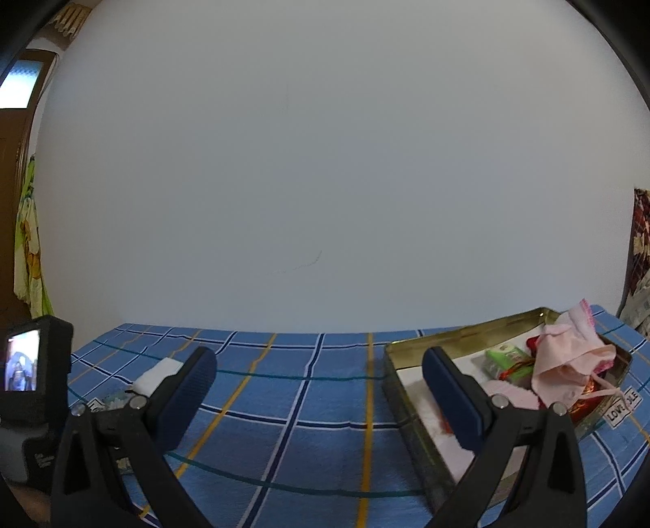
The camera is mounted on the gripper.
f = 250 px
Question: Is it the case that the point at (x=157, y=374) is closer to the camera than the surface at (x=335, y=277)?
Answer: yes

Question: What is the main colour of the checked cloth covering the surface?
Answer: Blue

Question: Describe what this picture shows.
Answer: A two-fingered gripper is held over a cloth-covered surface with an open box of small items on it, in front of a plain wall.

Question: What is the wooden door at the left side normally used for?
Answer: It is used to enter or leave a room and to close it off.

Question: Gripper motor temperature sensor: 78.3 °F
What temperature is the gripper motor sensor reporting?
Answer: The gripper motor sensor is reporting 78.3 °F.

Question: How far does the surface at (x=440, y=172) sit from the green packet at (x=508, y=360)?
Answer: ~10.1 inches

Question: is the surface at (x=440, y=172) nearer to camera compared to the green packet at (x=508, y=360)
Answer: no

